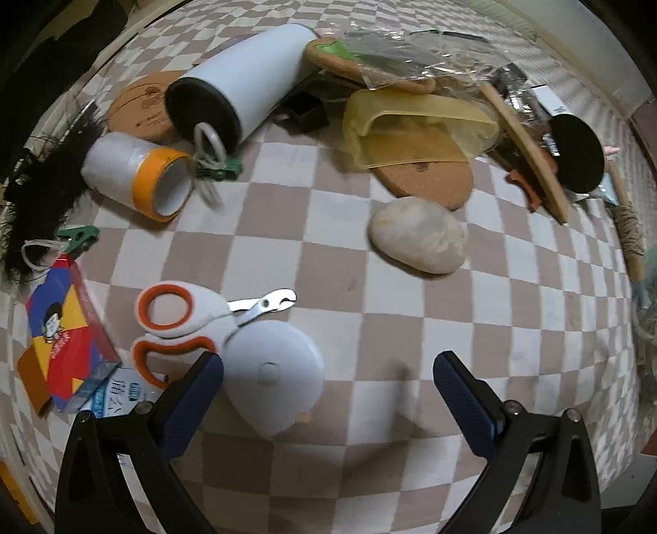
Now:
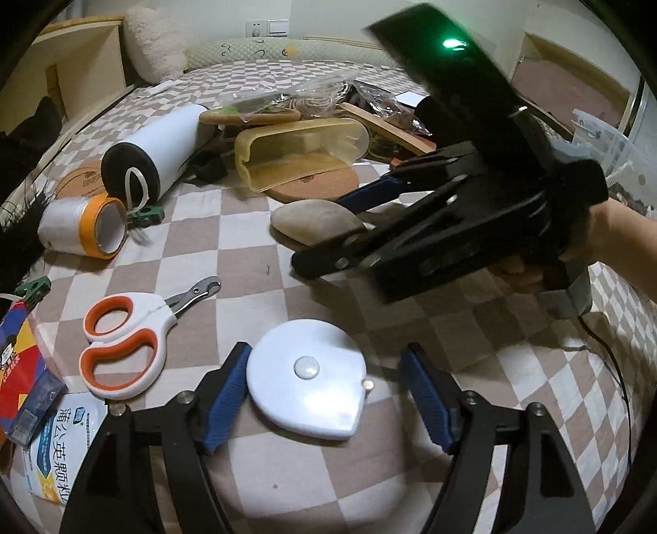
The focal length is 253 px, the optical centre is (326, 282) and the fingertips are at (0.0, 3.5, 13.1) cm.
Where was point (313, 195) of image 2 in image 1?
[423, 192]
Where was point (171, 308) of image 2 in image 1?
[235, 318]
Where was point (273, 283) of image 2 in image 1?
[354, 303]
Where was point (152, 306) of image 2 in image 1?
[214, 309]
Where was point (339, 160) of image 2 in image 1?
[459, 149]
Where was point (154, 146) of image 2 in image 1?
[237, 83]
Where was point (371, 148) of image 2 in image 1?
[495, 145]
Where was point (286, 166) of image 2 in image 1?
[400, 140]
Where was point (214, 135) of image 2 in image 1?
[319, 72]
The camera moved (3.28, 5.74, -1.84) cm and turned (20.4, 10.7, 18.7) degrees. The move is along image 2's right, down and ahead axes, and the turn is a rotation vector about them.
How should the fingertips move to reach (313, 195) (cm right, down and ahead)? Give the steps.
In image 1: (423, 192)
Lens distortion: noticeable, but triangulation still works here
Corrected for the turn = (423, 192) rotated by (-20.4, -10.7, -18.7) degrees = (351, 270)
Shift in y = 270 - 195 = 75 px
Pixels from centre = 270 - 282 = -12 px
Depth = (focal length · move down - pixels from centre · move ahead) / shift = (253 · 5.74 - (-12) · (-1.84)) / 75 = (1452.22 - 22.08) / 75 = 1430.14 / 75 = 19.1 cm
Right of the camera ≈ -1.0 cm
Down from the camera ≈ -6.8 cm
Offset = (right, down, depth) - fingertips = (-1.0, -6.8, 19.1) - (0.0, 3.5, 13.1) = (-1.0, -10.3, 6.0) cm
Between the fingers? no
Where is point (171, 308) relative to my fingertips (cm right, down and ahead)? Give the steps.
In image 1: (235, 318)
Lens distortion: noticeable, but triangulation still works here
Corrected for the turn = (235, 318) rotated by (-20.4, -10.7, -18.7) degrees = (196, 473)
Shift in y = 473 - 308 = 165 px
Pixels from centre = 473 - 282 = 191 px
Depth = (focal length · move down - pixels from centre · move ahead) / shift = (253 · 5.74 - 191 · (-1.84)) / 165 = (1452.22 - (-351.44)) / 165 = 1803.66 / 165 = 10.9 cm
Right of the camera ≈ -7.7 cm
Down from the camera ≈ 1.3 cm
Offset = (right, down, depth) - fingertips = (-7.7, 1.3, 10.9) - (0.0, 3.5, 13.1) = (-7.7, -2.2, -2.2) cm
Between the fingers? no
